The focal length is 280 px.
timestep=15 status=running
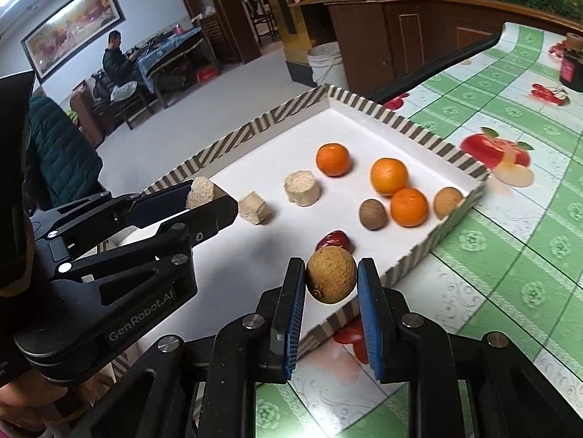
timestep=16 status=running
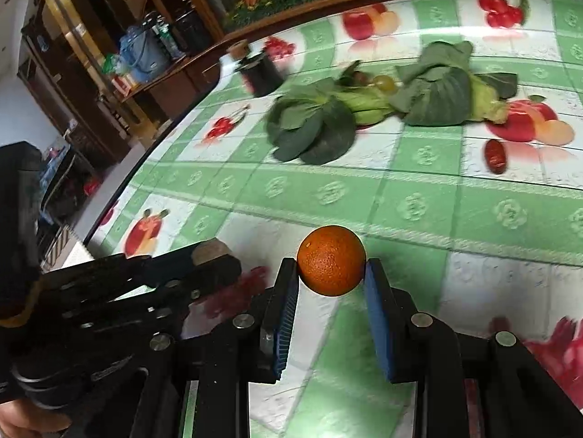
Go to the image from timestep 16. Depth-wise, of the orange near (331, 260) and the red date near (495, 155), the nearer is the orange.
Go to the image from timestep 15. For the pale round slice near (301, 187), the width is 3.0 centimetres.
